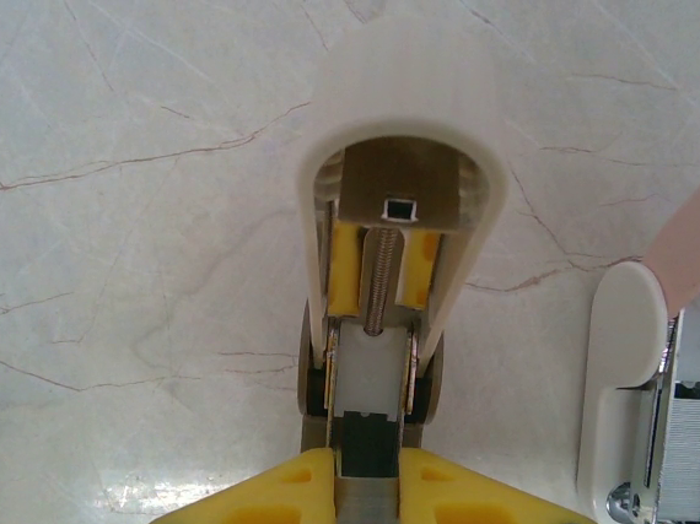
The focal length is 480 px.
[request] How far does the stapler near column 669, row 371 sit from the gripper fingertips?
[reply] 63mm.
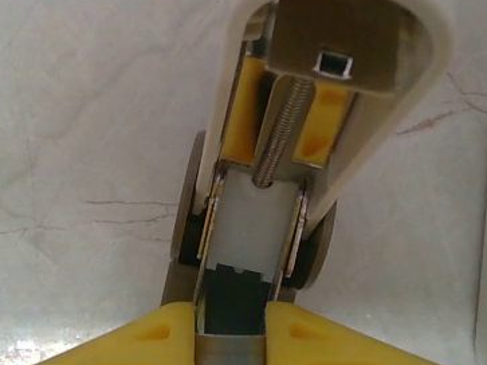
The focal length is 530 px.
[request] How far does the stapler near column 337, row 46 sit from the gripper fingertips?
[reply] 58mm.
